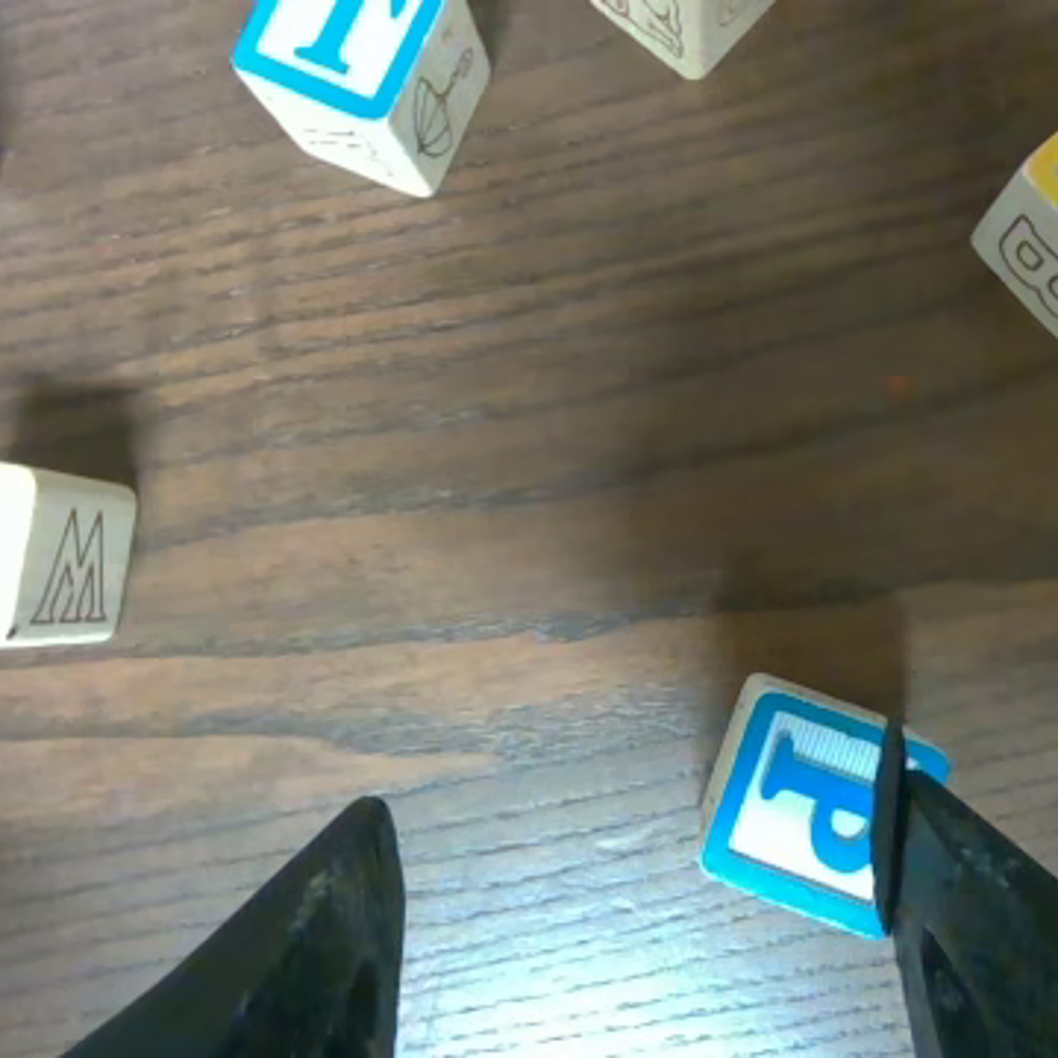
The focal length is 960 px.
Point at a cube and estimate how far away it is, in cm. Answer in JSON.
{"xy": [794, 768], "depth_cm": 14.0}
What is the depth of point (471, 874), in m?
0.173
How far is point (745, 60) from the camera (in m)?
0.182
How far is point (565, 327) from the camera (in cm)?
18.0
